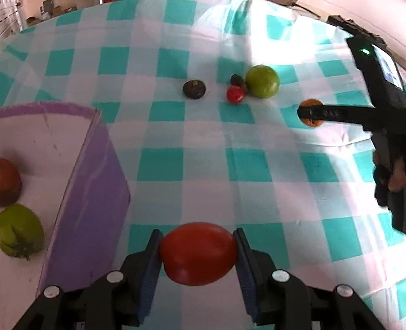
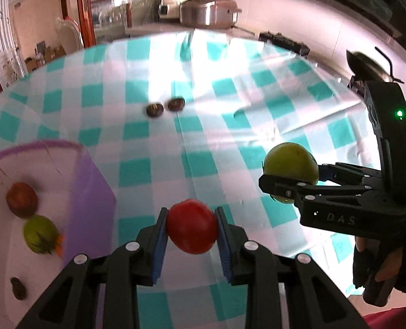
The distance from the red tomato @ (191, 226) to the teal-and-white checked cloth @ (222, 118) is 12.9 inches.
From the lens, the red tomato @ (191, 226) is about 3.9 inches away.
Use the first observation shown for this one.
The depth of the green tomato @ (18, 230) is 5.7 inches.
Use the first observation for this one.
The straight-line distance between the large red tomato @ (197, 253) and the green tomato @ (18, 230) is 7.1 inches.
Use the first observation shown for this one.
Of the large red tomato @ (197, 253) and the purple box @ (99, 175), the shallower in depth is the large red tomato.
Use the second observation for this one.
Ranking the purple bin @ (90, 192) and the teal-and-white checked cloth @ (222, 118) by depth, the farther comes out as the teal-and-white checked cloth.
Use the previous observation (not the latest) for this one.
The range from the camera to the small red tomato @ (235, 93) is 13.7 inches.
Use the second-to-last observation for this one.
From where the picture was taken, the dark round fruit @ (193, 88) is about 13.9 inches away.
